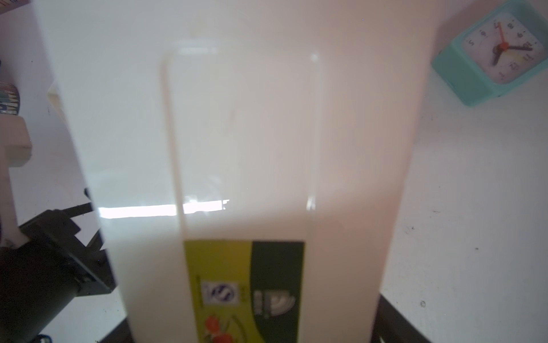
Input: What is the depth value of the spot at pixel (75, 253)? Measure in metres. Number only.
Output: 0.131
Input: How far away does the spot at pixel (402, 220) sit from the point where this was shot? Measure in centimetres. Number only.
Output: 21.1
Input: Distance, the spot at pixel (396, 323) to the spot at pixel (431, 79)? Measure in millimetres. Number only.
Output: 239
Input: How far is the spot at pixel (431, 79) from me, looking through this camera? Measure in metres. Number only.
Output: 0.205
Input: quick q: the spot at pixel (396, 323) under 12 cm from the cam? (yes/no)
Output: Yes.
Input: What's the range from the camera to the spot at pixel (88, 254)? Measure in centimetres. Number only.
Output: 13.7
